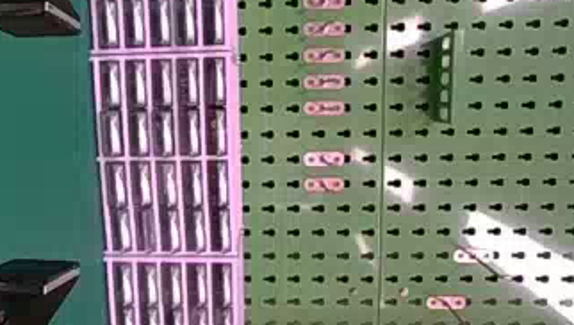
**Depth estimate for point [100, 138], please. Tell me briefly.**
Roughly 59.6cm from the viewpoint.

**Tell me by how much point [432, 63] is farther from the camera than point [200, 70]. Tell me briefly.**
16.4cm more distance.

**What's the as-the-crow-flies distance from point [432, 63] to point [91, 150]? Tell me briefly.**
Around 62.8cm.

**Tell me the distance between the camera and point [213, 179]. Tell me briefly.**
Maybe 61.7cm.

**Need depth of point [236, 288] from the camera. Tell me briefly.**
64.4cm from the camera.

**How far is point [213, 179] from point [100, 138]? Tell me briefly.**
approx 19.3cm

